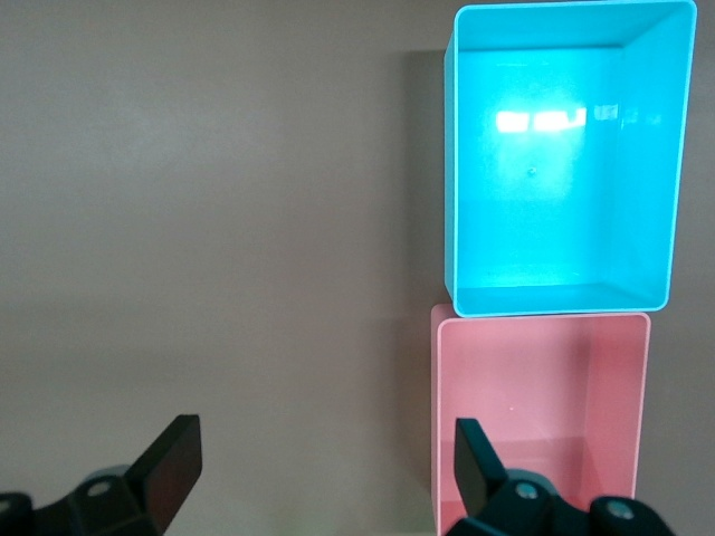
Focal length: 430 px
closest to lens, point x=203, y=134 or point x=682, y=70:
Point x=682, y=70
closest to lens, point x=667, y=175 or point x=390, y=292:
Point x=667, y=175
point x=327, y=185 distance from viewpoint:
55 cm
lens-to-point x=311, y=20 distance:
51 cm
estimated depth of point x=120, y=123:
54 cm
